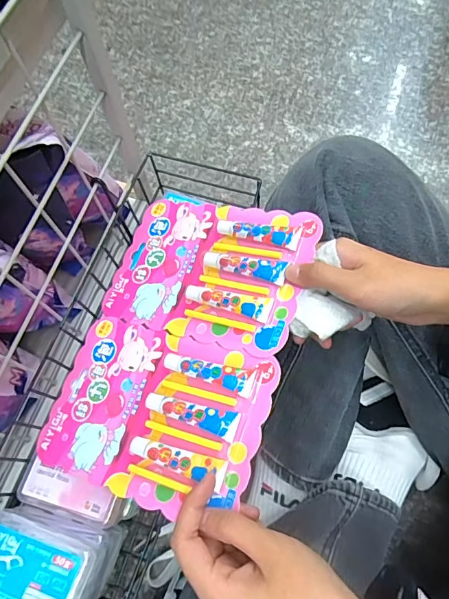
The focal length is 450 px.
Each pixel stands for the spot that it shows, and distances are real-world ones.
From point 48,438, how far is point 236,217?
0.244 meters

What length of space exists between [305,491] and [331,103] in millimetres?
610

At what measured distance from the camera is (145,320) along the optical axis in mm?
391

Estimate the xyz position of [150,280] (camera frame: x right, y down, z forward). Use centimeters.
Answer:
(-6.6, -1.7, 41.0)

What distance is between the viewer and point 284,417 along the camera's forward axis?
0.462 metres

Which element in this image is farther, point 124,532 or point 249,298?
point 124,532

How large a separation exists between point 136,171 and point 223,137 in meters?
0.334

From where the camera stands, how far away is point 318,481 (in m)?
0.452

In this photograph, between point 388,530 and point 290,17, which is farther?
point 290,17

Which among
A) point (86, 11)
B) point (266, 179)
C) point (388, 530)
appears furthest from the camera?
point (266, 179)

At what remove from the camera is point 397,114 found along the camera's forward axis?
72.6 cm

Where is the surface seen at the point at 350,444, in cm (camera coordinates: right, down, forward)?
(13.5, 15.6, 46.9)

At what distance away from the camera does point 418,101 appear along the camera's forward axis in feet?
2.393

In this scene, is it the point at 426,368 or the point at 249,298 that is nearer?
the point at 249,298

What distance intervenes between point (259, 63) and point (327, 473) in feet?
2.205

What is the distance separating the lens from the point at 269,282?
354 mm

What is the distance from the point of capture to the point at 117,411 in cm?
36.4

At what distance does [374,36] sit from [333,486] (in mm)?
764

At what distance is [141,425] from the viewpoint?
348 mm

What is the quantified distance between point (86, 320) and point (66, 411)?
0.287 feet

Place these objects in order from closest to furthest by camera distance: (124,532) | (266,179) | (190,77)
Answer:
(124,532)
(266,179)
(190,77)

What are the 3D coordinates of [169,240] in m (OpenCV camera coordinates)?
(-0.051, -0.055, 0.420)

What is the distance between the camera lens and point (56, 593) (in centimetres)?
30.9
